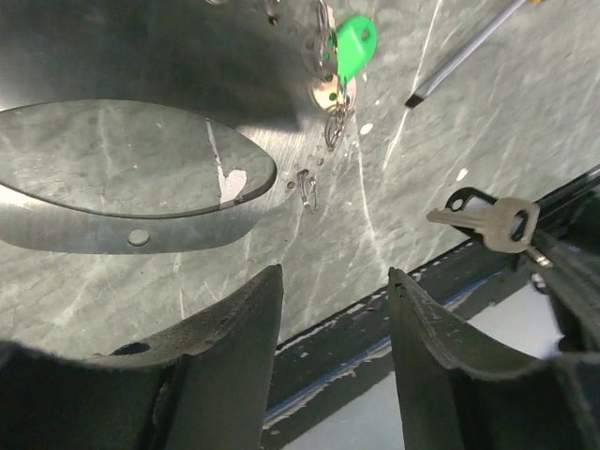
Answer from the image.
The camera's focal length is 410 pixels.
1. To crop this photo so the green key at (356, 35) stays in but the bare silver key blade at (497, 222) is cut off, which side should I trim from, right or left?
Right
2. If you trim the photo inward from its left edge, which gets cut off first, the green key at (356, 35) or the bare silver key blade?
The green key
3. Treated as a south-up map, would the bare silver key blade lie to the north of the green key at (356, 35)?
Yes
